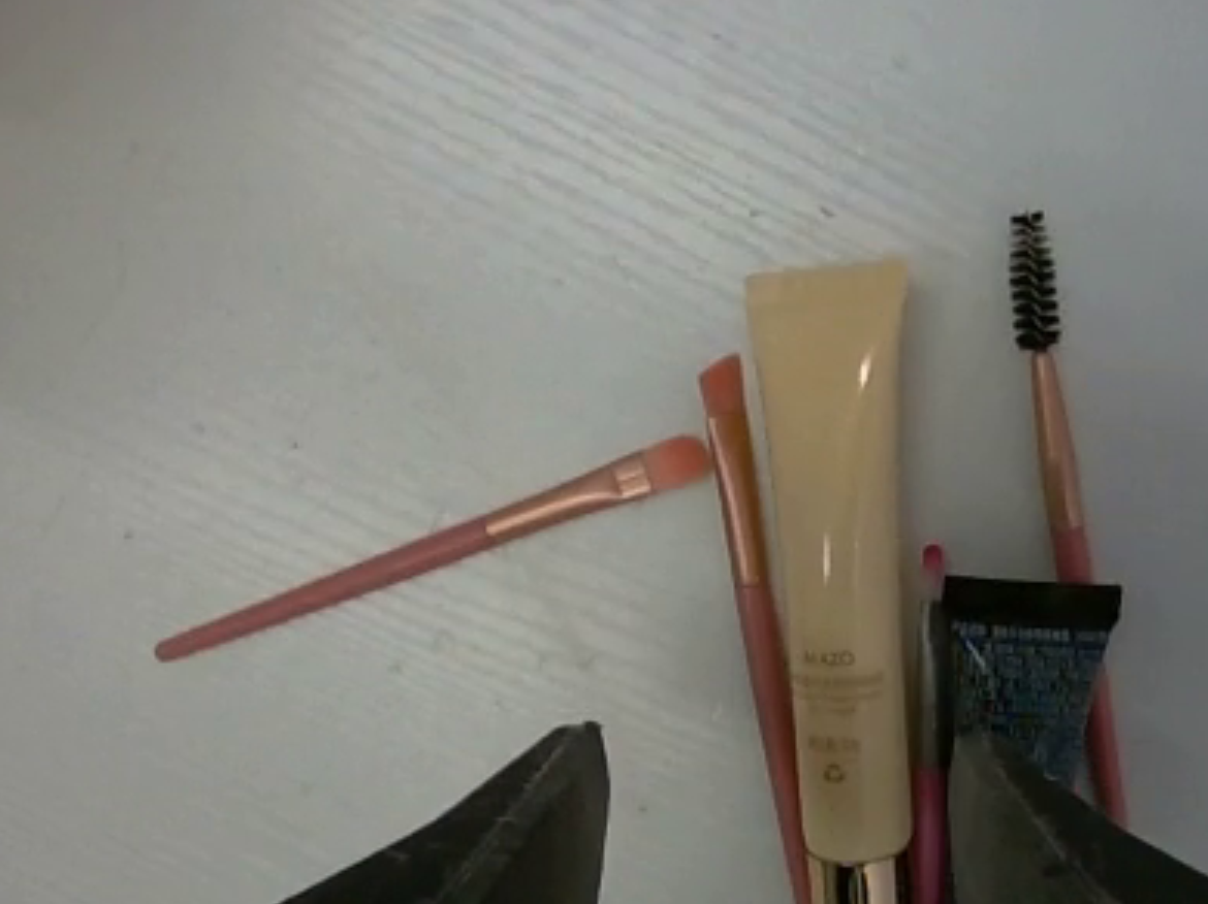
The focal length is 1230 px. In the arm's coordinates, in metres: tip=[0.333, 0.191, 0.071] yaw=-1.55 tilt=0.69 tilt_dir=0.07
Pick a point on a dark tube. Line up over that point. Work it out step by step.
Dark tube: pixel (1023, 667)
Where the gripper would land: (791, 661)
Error right in the image ~ 0.037 m
Error up in the image ~ -0.001 m
Image right, in the arm's axes = (cos(yaw), sin(yaw)) = (cos(-1.55), sin(-1.55)) = (0.021, -1.000)
Image up, in the arm's axes = (-sin(yaw), cos(yaw)) = (1.000, 0.021)
Move = error right * image right + error up * image up = 0.037 * (0.021, -1.000) + (-0.001) * (1.000, 0.021) = (0.000, -0.037) m
Target = tip + move = (0.333, 0.191) + (0.000, -0.037) = (0.333, 0.154) m
Distance to move = sqrt(0.000**2 + (-0.037)**2) = 0.037 m
Lined up already (within 0.02 m)? 0.037 >= 0.02, so no
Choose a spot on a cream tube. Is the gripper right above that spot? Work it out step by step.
Cream tube: pixel (831, 558)
Where the gripper would land: (791, 661)
Error right in the image ~ 0.006 m
Error up in the image ~ 0.017 m
Image right, in the arm's axes = (cos(yaw), sin(yaw)) = (cos(-1.55), sin(-1.55)) = (0.021, -1.000)
Image up, in the arm's axes = (-sin(yaw), cos(yaw)) = (1.000, 0.021)
Move = error right * image right + error up * image up = 0.006 * (0.021, -1.000) + 0.017 * (1.000, 0.021) = (0.017, -0.006) m
Target = tip + move = (0.333, 0.191) + (0.017, -0.006) = (0.350, 0.185) m
Distance to move = sqrt(0.017**2 + (-0.006)**2) = 0.018 m
Lined up (within 0.02 m)? 0.018 < 0.02, so yes
